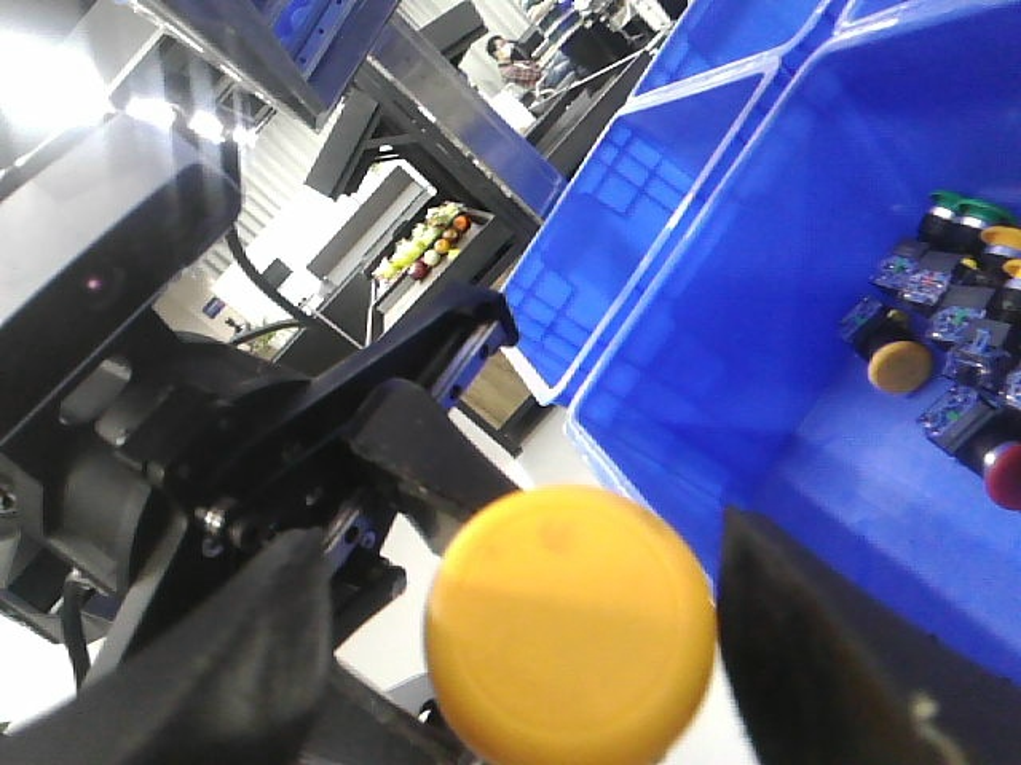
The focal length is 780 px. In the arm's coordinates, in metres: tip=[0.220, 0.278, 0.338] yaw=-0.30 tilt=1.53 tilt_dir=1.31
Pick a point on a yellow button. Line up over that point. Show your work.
Yellow button: pixel (571, 614)
Spot straight below the gripper: (525, 579)
Gap right in the picture ≈ 0.009 m
Gap up in the picture ≈ -0.017 m
Picture right, in the arm's axes = (cos(yaw), sin(yaw)) = (cos(-0.30), sin(-0.30)) = (0.955, -0.296)
Picture up, in the arm's axes = (-sin(yaw), cos(yaw)) = (0.296, 0.955)
Move = gap right · picture right + gap up · picture up = 0.009 · (0.955, -0.296) + (-0.017) · (0.296, 0.955) = (0.004, -0.019) m
Target = tip + move = (0.220, 0.278) + (0.004, -0.019) = (0.224, 0.259) m
Distance to move = √(0.004² + (-0.019)²) = 0.019 m
Lined up before the move (within 0.02 m)? 0.019 < 0.02, so yes
